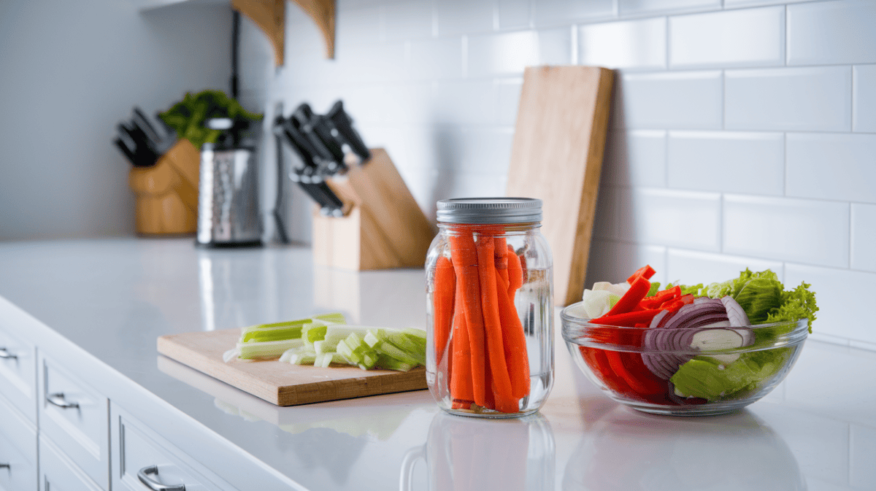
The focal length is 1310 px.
Question: Verify: width of the glass mason jar at [489, 308] > 4 centimeters? Return JSON.
Answer: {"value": true}

Question: Hey, how wide's the carrot stick in jar at [471, 306]? (in cm) Return JSON.
Answer: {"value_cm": 1.8}

Question: The glass bowl is how far from the camera? (in cm) Return JSON.
Answer: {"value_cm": 103.0}

Question: how long the glass mason jar at [489, 308] is? (in cm) Return JSON.
Answer: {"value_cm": 17.5}

Question: Guess the length of the carrot stick at [494, 327]. (in cm) Return JSON.
Answer: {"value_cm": 14.1}

Question: Compare the depth of the knife block at [372, 220] and the carrot stick at [494, 327]. Which is farther? Return JSON.
Answer: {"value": "knife block"}

Question: How long is the carrot stick in jar at [471, 306] from one end to the other? (in cm) Return JSON.
Answer: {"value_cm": 14.2}

